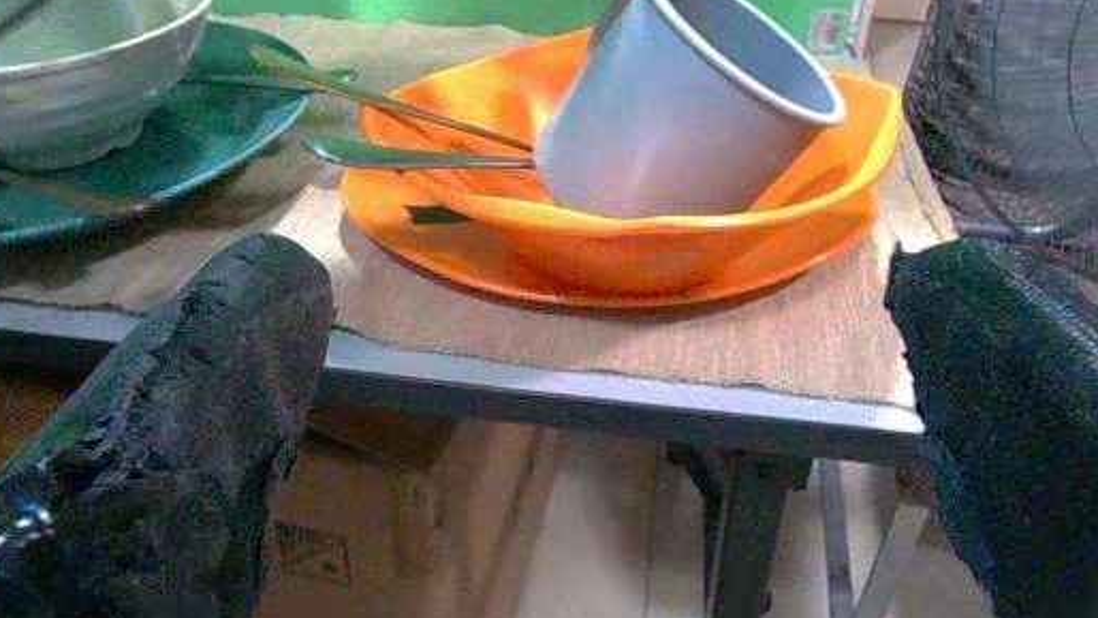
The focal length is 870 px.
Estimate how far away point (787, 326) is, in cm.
31.8
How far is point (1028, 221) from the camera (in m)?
0.806
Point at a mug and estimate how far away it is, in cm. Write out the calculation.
Pixel: (693, 101)
Edges: (592, 37), (755, 200)
Span in the image = √((755 − 592)² + (200 − 37)²) = 231 px
True span ≈ 8.2 cm
Distance = focal length × true span / span in the image = 870 × 8.2 / 231 = 30.9 cm
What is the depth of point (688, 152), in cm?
29.0
